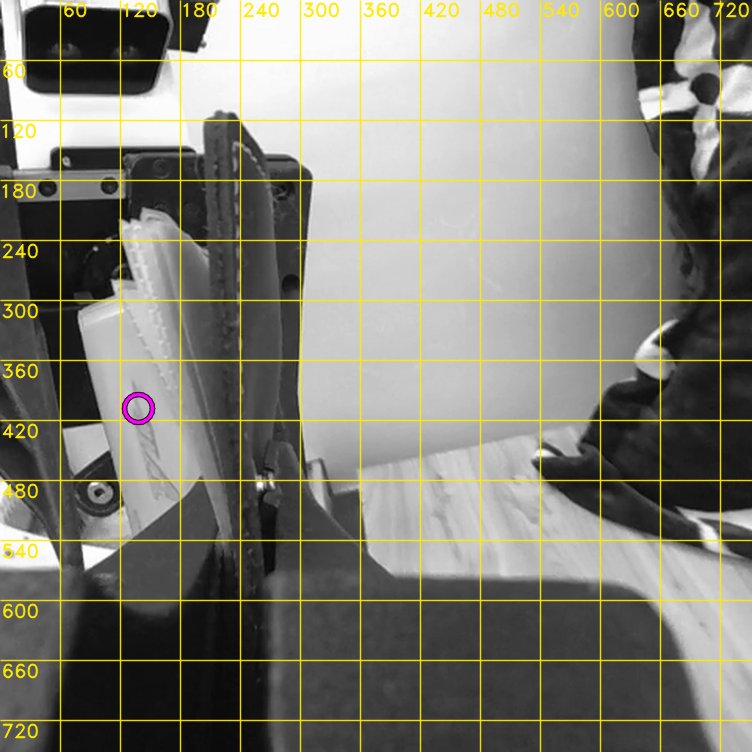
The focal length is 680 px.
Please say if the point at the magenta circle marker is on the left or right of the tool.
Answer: left
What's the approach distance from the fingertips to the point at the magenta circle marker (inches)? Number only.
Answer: 1
